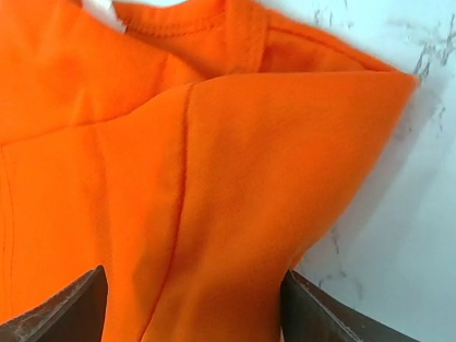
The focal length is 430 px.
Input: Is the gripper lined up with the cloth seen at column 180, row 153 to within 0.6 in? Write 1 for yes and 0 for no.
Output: 0
